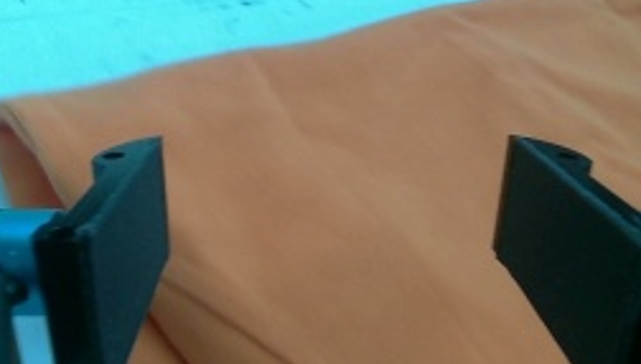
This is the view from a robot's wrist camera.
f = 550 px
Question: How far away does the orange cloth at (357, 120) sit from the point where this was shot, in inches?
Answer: The orange cloth at (357, 120) sits about 8.6 in away.

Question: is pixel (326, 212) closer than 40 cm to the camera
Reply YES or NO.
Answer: YES.

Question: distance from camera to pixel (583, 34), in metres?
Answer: Somewhere near 0.351 m.

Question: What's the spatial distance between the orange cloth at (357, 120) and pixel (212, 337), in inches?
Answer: My estimate is 4.7 in.

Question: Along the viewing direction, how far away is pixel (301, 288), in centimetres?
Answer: Depth: 15.9 cm.

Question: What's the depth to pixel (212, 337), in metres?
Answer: About 0.120 m from the camera.

